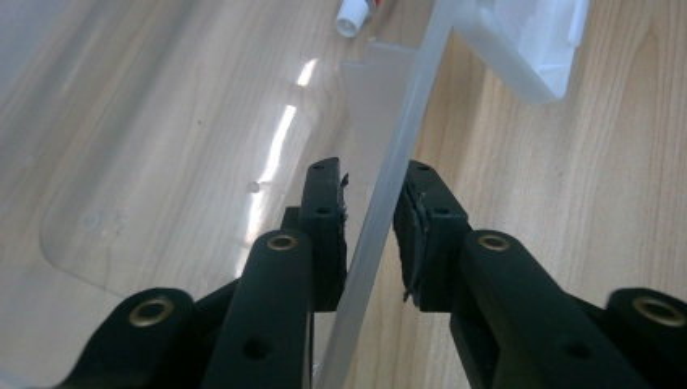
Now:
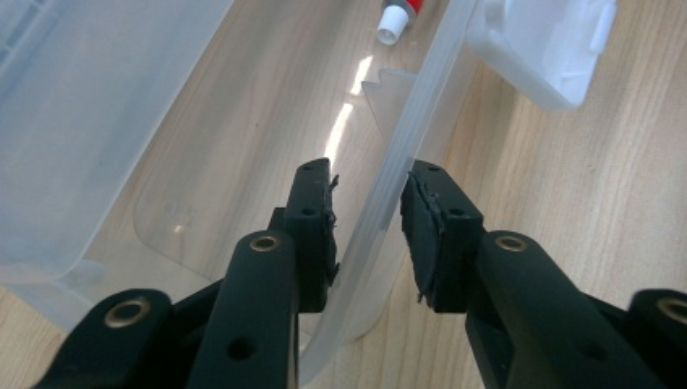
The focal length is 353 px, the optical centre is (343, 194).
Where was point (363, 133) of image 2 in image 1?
[324, 132]
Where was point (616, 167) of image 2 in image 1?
[582, 169]
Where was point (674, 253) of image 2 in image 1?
[639, 254]
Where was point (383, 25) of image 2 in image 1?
[343, 14]
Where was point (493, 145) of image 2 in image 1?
[462, 146]
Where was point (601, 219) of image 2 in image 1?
[571, 222]
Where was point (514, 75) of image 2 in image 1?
[502, 64]
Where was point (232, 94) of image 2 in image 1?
[171, 86]
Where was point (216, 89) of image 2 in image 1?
[151, 80]
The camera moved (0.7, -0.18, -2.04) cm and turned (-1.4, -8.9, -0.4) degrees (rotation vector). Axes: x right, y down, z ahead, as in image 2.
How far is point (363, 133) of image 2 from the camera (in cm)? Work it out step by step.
Same point in image 1: (324, 132)
Lens distortion: small
Without the rotation = (324, 132) rotated by (1.4, 8.9, 0.4) degrees = (379, 123)
Disparity in x = 379 − 363 = 16 px
Pixels from centre = 379 − 343 = 36 px
Depth = (focal length × move right − pixels from centre × move ahead) ÷ disparity = (353 × 0.7 − 36 × (-2.04)) ÷ 16 = (247.1 − (-73.44)) ÷ 16 = 320.54 ÷ 16 = 20.0 cm
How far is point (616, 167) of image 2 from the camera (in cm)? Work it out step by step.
Same point in image 1: (582, 169)
Lens distortion: small
Without the rotation = (582, 169) rotated by (1.4, 8.9, 0.4) degrees = (673, 159)
Disparity in x = 673 − 616 = 57 px
Pixels from centre = 673 − 343 = 330 px
Depth = (focal length × move right − pixels from centre × move ahead) ÷ disparity = (353 × 0.7 − 330 × (-2.04)) ÷ 57 = (247.1 − (-673.2)) ÷ 57 = 920.3 ÷ 57 = 16.1 cm
